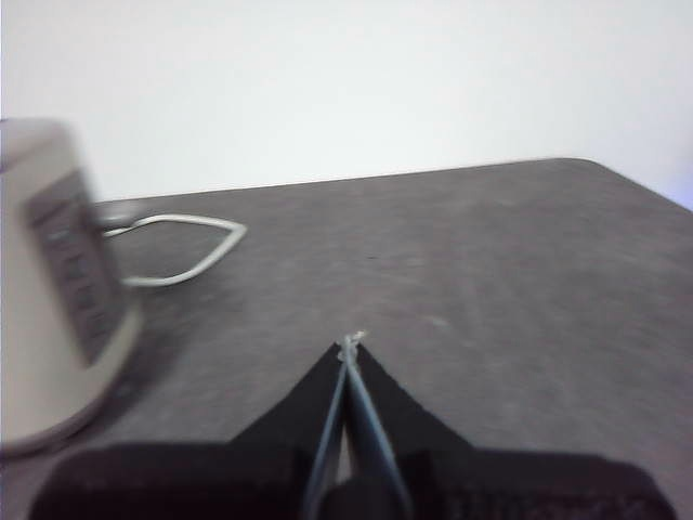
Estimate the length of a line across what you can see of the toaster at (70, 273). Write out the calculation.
Real span ≈ 18.6 cm
Edges: (70, 133), (70, 433)
Span in pixels = 433 - 133 = 300 px
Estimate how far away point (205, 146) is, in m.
0.72
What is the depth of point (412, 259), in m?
0.50
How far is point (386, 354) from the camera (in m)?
0.36
